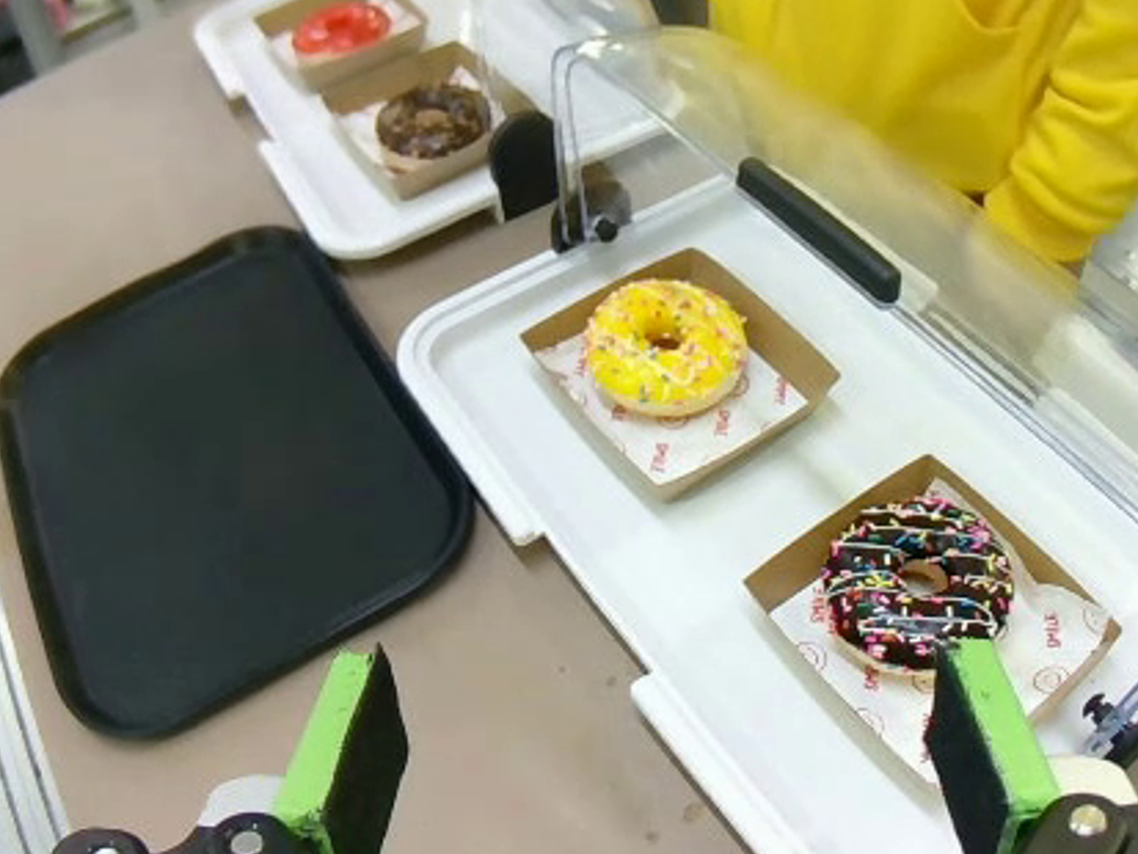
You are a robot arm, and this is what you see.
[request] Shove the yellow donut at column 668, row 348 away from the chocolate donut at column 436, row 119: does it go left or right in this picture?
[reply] Right
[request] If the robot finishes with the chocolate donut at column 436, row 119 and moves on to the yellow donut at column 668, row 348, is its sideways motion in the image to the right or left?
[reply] Right
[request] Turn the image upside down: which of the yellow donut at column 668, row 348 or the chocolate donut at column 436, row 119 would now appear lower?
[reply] The chocolate donut
